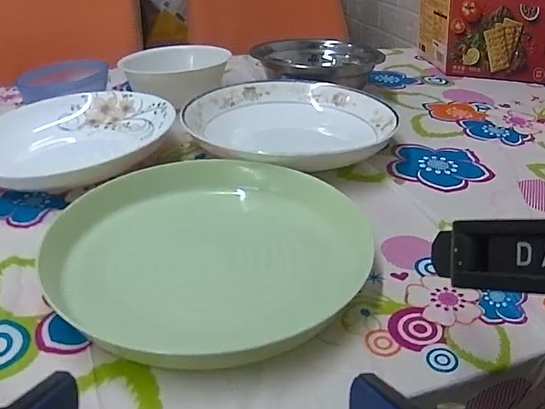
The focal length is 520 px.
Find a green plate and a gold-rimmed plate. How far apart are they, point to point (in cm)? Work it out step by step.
Green plate: at (206, 259), depth ≈ 28.9 cm
Gold-rimmed plate: at (289, 126), depth ≈ 44.9 cm
Gap across the image ≈ 13.5 cm
Depth gap = 44.9 - 28.9 = 16.0 cm
Straight-line distance = sqrt(gap across the image^2 + depth gap^2) = sqrt(13.5^2 + 16.0^2) = 20.9 cm
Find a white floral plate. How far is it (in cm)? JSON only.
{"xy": [66, 139], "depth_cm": 44.0}
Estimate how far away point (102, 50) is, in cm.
98.0
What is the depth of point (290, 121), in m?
0.452
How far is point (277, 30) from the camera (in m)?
1.068
